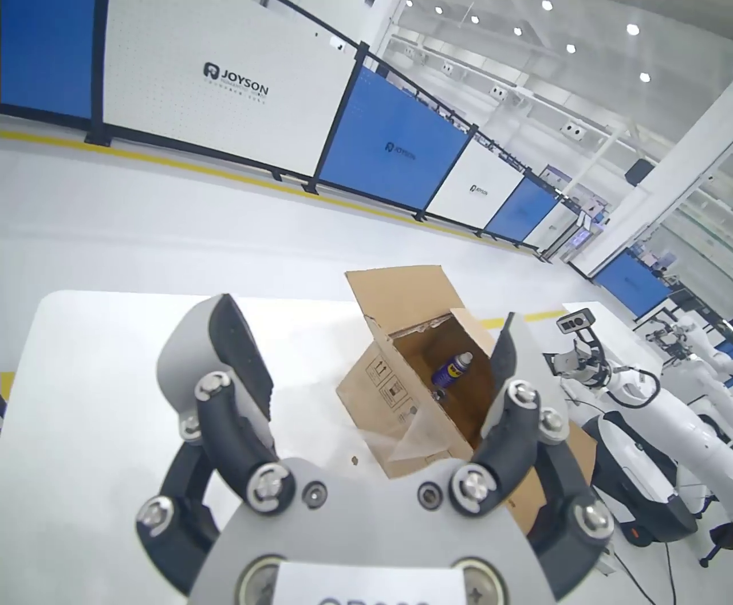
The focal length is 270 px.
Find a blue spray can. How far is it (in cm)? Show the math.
Position in the image: (449, 372)
Edges: (435, 385), (471, 353)
Size in the image = √((471 − 435)² + (385 − 353)²) = 48 px
Real size ≈ 9.7 cm
Distance from the camera = focal length × real size ÷ size in the image = 270 × 9.7 ÷ 48 = 54.6 cm
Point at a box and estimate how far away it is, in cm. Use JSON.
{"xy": [378, 389], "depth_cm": 41.8}
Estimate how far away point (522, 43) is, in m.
5.542
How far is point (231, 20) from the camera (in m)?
1.477
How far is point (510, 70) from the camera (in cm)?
585.4
